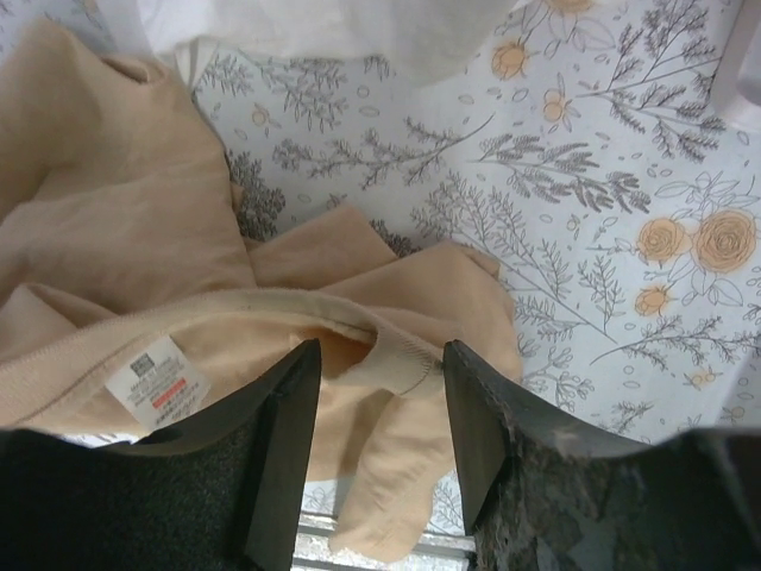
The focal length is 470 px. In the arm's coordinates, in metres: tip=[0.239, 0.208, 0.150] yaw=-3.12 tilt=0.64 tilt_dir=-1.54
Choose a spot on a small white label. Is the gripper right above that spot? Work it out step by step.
Small white label: at (159, 387)
Where the gripper would land: (382, 349)
Gap right in the image ≈ -0.075 m
Gap up in the image ≈ -0.014 m
Image right, in the arm's axes = (cos(yaw), sin(yaw)) = (cos(-3.12), sin(-3.12)) = (-1.000, -0.022)
Image up, in the arm's axes = (-sin(yaw), cos(yaw)) = (0.022, -1.000)
Move = gap right × image right + gap up × image up = -0.075 × (-1.000, -0.022) + (-0.014) × (0.022, -1.000) = (0.075, 0.016) m
Target = tip + move = (0.239, 0.208) + (0.075, 0.016) = (0.314, 0.224) m
Length of the move = √(0.075² + 0.016²) = 0.077 m
Lined up (within 0.02 m)? 0.077 ≥ 0.02, so no
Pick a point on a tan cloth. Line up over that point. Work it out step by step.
Tan cloth: at (125, 255)
Where the gripper would land: (382, 349)
Gap right in the image ≈ -0.124 m
Gap up in the image ≈ 0.020 m
Image right, in the arm's axes = (cos(yaw), sin(yaw)) = (cos(-3.12), sin(-3.12)) = (-1.000, -0.022)
Image up, in the arm's axes = (-sin(yaw), cos(yaw)) = (0.022, -1.000)
Move = gap right × image right + gap up × image up = -0.124 × (-1.000, -0.022) + 0.020 × (0.022, -1.000) = (0.124, -0.017) m
Target = tip + move = (0.239, 0.208) + (0.124, -0.017) = (0.363, 0.191) m
Length of the move = √(0.124² + (-0.017)²) = 0.125 m
Lined up to begin with (within 0.02 m)? 0.125 ≥ 0.02, so no
